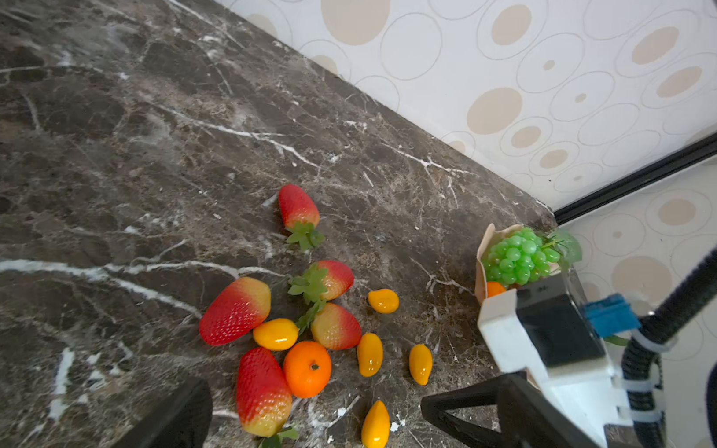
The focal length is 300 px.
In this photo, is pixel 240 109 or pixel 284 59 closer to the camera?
pixel 240 109

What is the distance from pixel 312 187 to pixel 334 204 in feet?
0.116

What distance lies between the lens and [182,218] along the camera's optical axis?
0.893 feet

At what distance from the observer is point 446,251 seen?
0.481m

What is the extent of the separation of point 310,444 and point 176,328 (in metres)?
0.146

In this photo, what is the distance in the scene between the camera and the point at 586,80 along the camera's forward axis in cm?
55.7

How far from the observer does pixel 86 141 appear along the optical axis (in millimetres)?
255

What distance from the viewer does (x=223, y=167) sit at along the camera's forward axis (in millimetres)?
319

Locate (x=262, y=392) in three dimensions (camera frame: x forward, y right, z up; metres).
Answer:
(0.222, -0.073, -0.120)

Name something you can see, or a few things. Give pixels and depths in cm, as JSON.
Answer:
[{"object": "fruit bowl", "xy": [483, 248], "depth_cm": 44.7}]

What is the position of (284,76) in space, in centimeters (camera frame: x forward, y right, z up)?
(43.9, -11.1, 20.5)

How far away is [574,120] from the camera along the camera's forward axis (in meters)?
0.627

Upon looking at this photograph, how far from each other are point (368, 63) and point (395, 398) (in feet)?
1.601

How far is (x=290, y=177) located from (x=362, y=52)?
281mm

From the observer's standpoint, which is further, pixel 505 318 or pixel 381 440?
pixel 381 440

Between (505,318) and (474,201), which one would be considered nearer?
(505,318)

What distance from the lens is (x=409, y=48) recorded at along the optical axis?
0.508m

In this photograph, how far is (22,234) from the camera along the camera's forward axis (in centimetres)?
20.6
